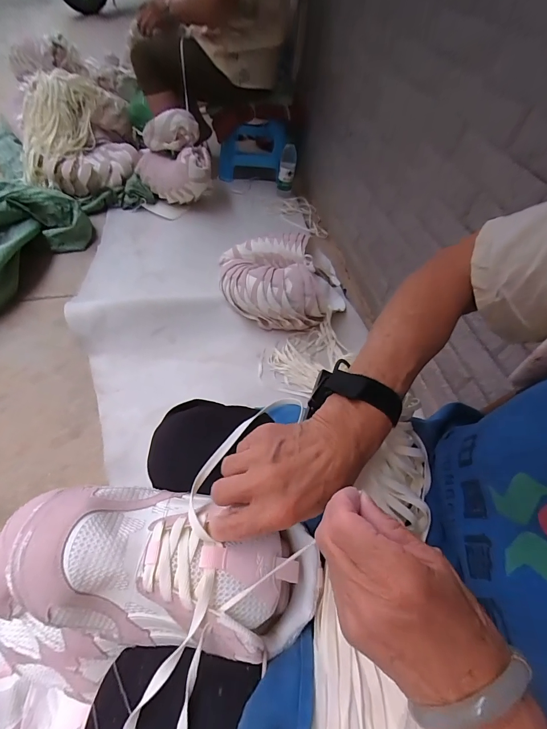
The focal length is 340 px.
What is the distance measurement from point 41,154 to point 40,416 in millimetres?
1117

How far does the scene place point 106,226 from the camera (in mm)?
1289

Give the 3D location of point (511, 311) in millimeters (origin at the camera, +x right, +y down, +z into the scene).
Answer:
(195, -43, 281)

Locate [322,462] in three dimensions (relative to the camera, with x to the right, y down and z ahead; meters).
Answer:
(0.036, 0.071, 0.251)

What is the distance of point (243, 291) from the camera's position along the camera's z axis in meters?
0.957

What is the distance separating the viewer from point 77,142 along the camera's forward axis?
1.380 m

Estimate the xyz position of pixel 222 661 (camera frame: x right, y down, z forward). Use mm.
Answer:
(-39, 229, 265)

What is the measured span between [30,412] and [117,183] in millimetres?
1073

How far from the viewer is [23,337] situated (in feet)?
3.275

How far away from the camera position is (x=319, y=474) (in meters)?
0.249

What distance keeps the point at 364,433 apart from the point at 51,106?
1.770 meters

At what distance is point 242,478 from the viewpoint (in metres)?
0.256

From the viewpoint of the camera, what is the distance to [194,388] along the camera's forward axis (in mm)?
882

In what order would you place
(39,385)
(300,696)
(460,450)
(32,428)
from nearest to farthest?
(300,696) < (460,450) < (32,428) < (39,385)

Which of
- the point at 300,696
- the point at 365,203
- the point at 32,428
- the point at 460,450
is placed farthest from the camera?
the point at 365,203

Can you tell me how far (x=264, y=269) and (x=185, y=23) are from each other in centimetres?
111.9

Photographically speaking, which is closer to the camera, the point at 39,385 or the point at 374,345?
the point at 374,345

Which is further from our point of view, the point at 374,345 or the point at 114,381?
the point at 114,381

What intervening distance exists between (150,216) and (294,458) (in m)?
1.425

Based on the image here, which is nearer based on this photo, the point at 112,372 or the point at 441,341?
the point at 441,341

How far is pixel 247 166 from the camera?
1608mm

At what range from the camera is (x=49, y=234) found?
1.201 m

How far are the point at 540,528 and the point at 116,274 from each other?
1296mm
